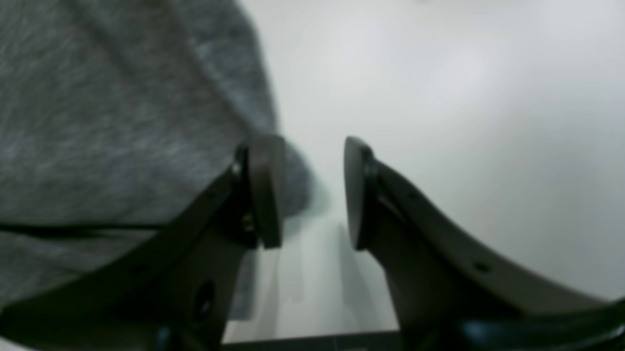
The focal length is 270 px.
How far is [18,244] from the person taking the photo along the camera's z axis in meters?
0.130

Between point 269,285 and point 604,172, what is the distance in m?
0.316

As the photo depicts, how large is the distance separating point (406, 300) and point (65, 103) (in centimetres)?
19.5

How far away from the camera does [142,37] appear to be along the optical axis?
6.15 inches

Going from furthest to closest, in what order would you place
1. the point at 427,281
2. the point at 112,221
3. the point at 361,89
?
the point at 361,89 → the point at 112,221 → the point at 427,281

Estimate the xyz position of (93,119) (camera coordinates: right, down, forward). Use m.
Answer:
(-0.125, -0.032, 0.150)

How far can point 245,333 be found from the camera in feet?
0.541

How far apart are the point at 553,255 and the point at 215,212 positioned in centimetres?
28.5

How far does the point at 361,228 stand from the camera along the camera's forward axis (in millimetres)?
93

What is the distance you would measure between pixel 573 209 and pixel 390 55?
8.41 inches

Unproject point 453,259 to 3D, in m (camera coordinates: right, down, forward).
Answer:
(0.030, 0.018, 0.057)

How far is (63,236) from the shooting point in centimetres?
13.5

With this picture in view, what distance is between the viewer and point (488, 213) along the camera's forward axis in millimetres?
211

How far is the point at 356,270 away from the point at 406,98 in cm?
12.8

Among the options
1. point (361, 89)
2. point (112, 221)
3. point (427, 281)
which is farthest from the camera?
point (361, 89)

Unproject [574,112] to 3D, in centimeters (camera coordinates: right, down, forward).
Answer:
(23.3, -5.7, 23.5)

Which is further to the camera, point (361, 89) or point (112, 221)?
point (361, 89)

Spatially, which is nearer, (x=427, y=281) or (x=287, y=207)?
(x=427, y=281)

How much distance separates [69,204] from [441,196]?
23.3 cm

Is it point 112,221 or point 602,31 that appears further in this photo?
point 602,31

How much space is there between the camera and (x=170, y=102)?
0.522ft

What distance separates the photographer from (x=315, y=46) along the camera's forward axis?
18.0 cm

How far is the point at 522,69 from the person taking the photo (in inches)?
8.69
